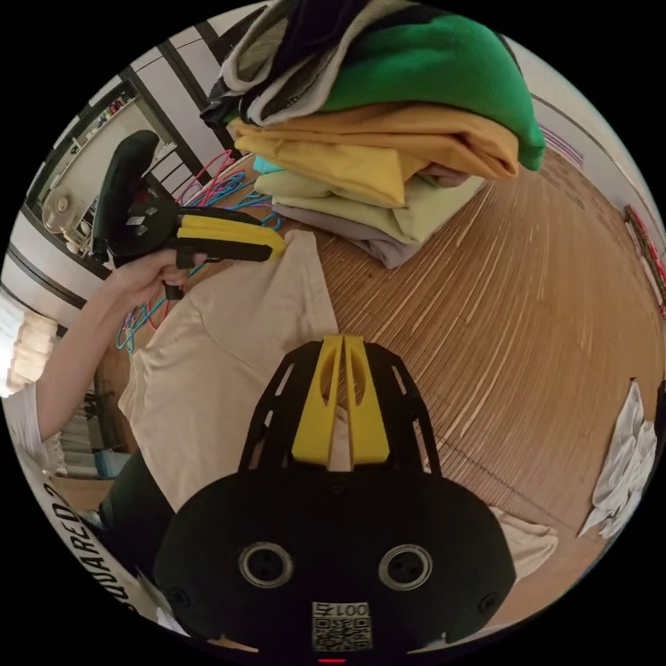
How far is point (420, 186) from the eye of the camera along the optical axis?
0.387 ft

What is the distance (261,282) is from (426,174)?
0.192m

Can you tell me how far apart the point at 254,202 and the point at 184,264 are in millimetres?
193

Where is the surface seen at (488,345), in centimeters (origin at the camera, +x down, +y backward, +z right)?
(0.6, -14.9, 14.5)

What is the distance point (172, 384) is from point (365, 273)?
266mm

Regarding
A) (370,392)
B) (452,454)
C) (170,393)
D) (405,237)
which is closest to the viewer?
(370,392)

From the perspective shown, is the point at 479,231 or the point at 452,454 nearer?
the point at 452,454

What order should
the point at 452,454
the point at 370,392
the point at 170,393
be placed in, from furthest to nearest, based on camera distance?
the point at 170,393 > the point at 452,454 > the point at 370,392

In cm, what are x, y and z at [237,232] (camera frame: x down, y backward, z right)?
(-10.4, -16.2, -9.5)

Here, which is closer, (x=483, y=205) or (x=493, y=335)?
(x=493, y=335)

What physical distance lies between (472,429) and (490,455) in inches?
1.36

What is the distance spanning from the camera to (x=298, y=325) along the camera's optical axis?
7.28 inches

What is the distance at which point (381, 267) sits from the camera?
19.7 centimetres

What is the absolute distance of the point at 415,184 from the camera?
116 mm

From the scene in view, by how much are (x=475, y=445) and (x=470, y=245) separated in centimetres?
21.5

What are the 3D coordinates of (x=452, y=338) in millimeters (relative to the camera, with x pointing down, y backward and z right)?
(1, -158, 108)

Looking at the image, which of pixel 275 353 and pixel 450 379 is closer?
pixel 450 379

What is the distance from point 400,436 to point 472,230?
0.869 ft

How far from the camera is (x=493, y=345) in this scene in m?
0.148

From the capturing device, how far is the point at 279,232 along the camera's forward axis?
0.818 feet

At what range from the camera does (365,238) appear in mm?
184

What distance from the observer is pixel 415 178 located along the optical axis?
11.5cm

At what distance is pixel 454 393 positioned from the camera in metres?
0.144
